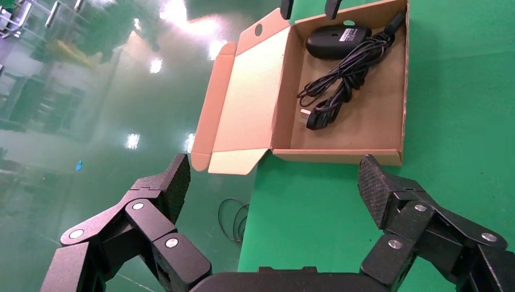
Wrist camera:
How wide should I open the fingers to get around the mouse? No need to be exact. Maybe 57 mm.
